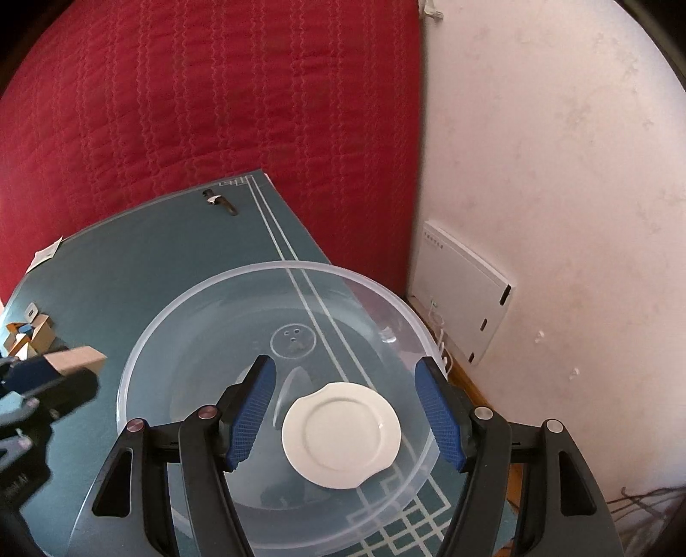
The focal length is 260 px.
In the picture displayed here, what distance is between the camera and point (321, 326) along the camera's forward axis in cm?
22.6

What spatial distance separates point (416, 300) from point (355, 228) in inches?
16.34

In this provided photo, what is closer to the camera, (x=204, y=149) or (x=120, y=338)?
(x=120, y=338)

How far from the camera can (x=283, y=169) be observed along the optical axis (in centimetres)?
64.7

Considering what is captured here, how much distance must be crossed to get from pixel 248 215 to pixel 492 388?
0.865 meters

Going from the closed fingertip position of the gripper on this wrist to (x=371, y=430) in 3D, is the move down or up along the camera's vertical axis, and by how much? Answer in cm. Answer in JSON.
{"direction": "down", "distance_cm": 4.5}

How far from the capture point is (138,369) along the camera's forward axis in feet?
0.485

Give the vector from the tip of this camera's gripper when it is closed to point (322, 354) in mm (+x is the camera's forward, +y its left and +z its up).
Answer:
(74, 18, -14)

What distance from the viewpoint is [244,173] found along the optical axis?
60.8 centimetres

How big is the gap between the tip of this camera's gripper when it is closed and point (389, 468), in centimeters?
7.9

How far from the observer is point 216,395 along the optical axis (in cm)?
17.0

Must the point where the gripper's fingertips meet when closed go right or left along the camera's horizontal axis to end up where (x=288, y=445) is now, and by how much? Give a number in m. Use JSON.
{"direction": "left", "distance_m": 0.031}

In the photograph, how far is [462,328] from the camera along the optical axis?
826 millimetres

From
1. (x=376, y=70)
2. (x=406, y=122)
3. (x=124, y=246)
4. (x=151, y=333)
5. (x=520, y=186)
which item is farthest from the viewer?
(x=406, y=122)

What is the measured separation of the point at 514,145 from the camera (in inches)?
18.34

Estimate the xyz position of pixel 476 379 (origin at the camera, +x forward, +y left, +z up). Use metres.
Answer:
(0.816, -0.475, -0.319)

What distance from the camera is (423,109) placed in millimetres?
699

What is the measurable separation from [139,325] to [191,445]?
0.768ft

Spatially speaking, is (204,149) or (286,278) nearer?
(286,278)

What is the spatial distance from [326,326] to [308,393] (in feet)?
0.216

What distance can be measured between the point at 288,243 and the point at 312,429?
24.5 centimetres

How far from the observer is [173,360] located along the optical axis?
18.2cm

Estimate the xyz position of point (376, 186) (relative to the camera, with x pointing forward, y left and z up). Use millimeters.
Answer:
(790, -106, 328)

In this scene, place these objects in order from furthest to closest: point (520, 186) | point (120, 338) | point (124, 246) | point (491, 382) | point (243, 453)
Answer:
point (491, 382) > point (520, 186) > point (124, 246) > point (120, 338) > point (243, 453)

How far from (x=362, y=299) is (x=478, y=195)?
610 millimetres

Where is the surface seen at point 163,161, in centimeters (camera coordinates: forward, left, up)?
(49.8, 45.5, 32.6)

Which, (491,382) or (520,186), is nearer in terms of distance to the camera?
(520,186)
